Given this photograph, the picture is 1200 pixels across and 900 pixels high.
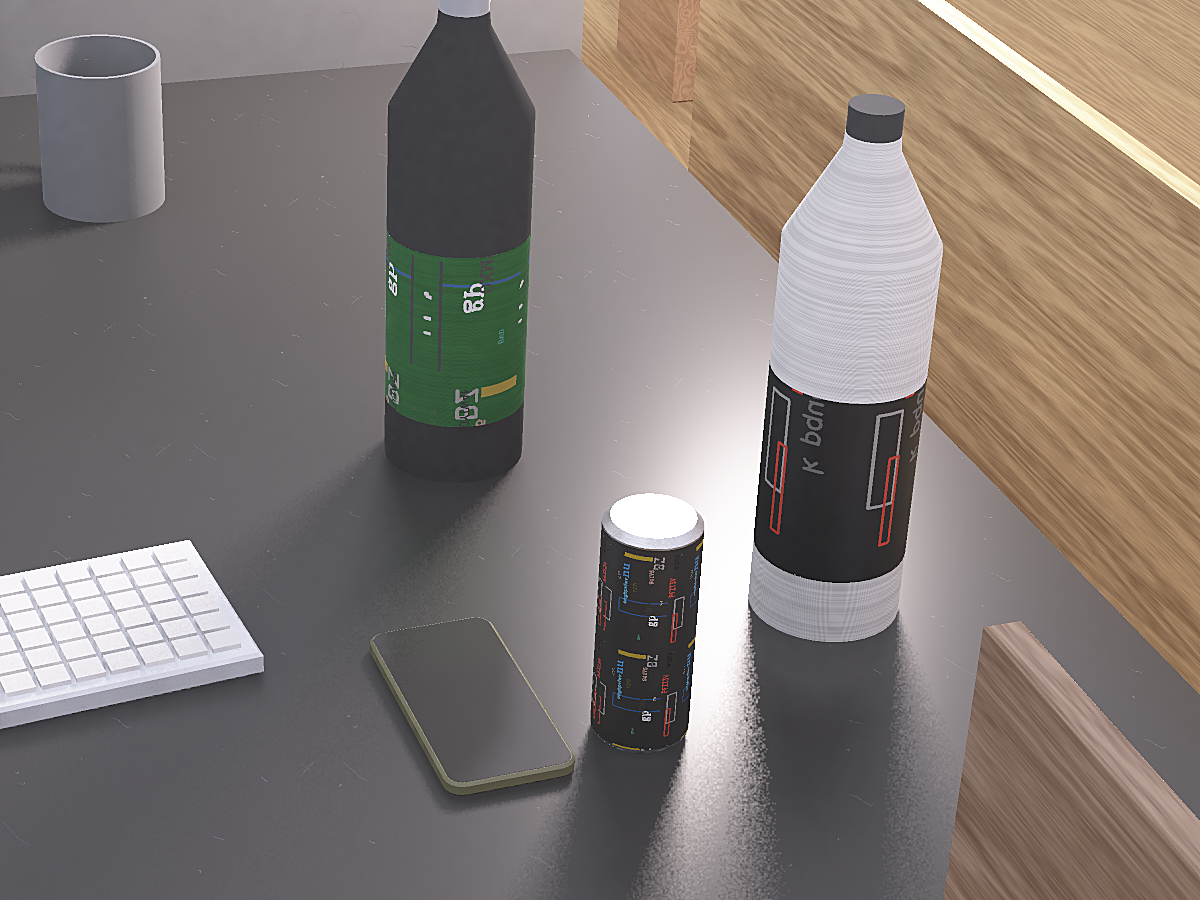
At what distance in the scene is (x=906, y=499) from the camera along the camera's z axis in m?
1.453

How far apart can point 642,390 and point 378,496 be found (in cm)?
22.7

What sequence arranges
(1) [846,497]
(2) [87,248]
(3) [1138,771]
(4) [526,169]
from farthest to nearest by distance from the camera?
(2) [87,248], (4) [526,169], (1) [846,497], (3) [1138,771]

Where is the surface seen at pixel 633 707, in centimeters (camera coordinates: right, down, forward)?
(1.8, 13.5, 135.2)

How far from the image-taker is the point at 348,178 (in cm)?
201.6

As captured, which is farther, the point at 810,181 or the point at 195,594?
the point at 810,181

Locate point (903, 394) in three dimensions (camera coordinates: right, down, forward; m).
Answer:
(0.166, -0.030, 1.407)

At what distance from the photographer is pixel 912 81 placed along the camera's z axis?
196.5 centimetres

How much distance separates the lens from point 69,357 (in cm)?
173.2

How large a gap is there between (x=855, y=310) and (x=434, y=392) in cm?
31.9

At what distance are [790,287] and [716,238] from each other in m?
0.567

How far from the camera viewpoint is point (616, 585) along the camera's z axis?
132.3 cm

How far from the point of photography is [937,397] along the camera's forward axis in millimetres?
1995

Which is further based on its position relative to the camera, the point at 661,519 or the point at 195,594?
the point at 195,594

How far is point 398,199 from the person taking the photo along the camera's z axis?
153.6 cm

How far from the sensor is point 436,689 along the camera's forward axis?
1399 mm

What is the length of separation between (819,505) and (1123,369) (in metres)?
0.386
